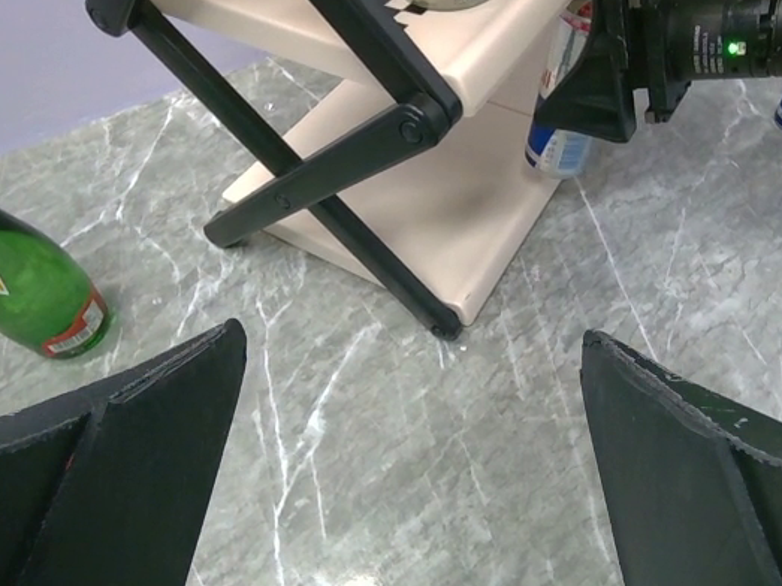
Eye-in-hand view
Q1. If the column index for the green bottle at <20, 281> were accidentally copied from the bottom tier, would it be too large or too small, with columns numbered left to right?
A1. too large

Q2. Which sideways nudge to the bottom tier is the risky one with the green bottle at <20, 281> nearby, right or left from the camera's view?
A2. left

